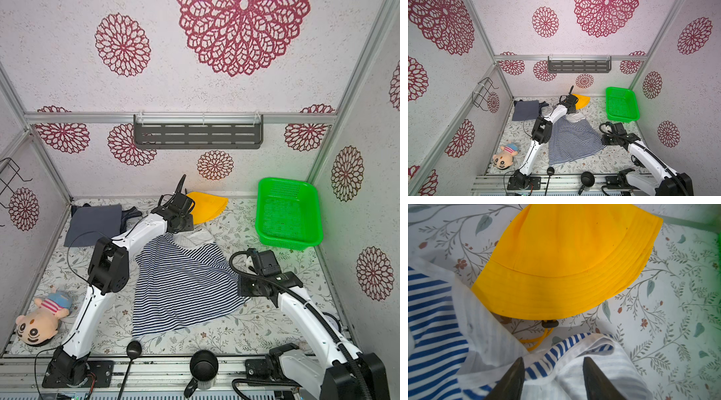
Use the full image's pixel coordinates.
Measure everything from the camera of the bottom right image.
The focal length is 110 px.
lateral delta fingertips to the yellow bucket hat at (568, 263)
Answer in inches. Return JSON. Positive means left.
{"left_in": -0.6}

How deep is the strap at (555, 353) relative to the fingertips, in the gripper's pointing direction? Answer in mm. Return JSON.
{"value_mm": 23}

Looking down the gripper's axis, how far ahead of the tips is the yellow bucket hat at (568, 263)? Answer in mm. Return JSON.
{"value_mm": 87}

